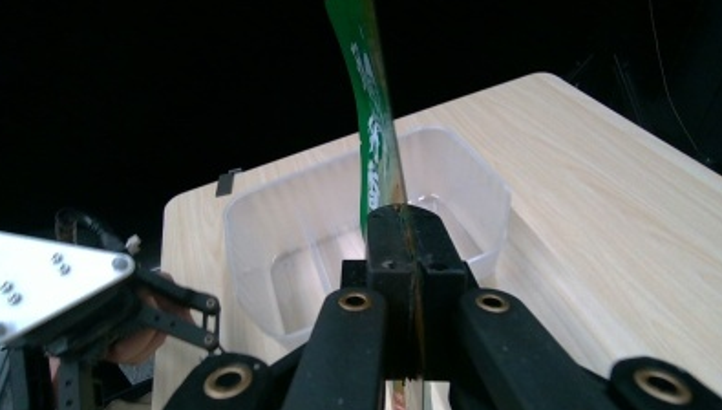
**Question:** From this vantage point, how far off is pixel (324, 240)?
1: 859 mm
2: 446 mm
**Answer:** 2

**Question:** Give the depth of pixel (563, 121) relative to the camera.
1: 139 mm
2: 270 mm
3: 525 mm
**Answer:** 3

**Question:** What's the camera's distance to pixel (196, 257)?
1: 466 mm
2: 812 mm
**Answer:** 1

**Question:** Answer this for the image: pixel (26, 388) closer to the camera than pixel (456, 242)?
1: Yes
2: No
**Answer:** 1

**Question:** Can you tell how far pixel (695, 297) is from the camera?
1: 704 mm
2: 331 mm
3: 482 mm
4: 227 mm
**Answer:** 2

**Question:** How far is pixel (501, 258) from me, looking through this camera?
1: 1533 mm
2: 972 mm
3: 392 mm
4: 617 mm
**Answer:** 3

